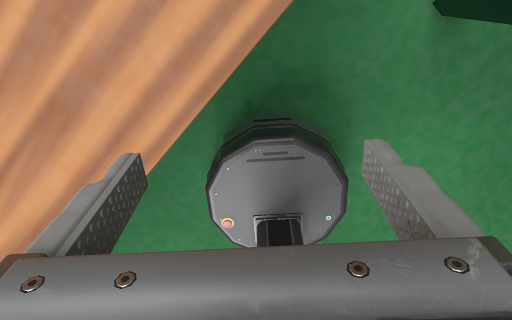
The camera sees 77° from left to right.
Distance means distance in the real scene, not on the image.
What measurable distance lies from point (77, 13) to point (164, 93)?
0.330 feet

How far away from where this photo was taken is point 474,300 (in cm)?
6.0

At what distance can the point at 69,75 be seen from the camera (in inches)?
12.42

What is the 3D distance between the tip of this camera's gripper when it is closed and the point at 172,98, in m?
0.193

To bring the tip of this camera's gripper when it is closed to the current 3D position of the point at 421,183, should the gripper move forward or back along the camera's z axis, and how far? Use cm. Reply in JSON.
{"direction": "back", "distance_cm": 4.5}

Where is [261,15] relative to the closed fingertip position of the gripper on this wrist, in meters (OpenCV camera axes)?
(0.007, -0.132, 0.127)

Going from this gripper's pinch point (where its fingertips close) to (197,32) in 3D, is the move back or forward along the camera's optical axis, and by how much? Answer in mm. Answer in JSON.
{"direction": "forward", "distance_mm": 133}

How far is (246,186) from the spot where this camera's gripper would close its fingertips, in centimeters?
96.0

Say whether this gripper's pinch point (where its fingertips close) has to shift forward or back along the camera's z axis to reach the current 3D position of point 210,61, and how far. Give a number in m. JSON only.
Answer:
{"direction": "forward", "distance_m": 0.145}

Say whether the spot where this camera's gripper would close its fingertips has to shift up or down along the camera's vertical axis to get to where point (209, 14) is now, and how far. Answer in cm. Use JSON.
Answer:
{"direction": "up", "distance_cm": 13.3}

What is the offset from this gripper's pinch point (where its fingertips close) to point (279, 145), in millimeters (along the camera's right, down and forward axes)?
(78, -49, 882)

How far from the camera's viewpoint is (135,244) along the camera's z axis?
1582 millimetres

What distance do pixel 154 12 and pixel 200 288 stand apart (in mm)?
285

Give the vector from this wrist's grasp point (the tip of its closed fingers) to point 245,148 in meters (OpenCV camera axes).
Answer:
(-0.033, -0.039, 0.890)

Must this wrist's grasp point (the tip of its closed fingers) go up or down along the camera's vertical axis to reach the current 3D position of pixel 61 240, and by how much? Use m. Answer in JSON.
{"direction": "down", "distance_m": 0.024}

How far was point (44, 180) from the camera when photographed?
371 millimetres

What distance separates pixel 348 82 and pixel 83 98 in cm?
105.4

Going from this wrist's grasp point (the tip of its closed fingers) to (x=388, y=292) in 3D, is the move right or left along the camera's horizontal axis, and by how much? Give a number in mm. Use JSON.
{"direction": "right", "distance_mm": 28}

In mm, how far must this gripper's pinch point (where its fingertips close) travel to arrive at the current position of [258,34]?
179

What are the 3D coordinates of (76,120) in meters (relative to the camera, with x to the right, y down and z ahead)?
(-0.189, -0.041, 0.337)
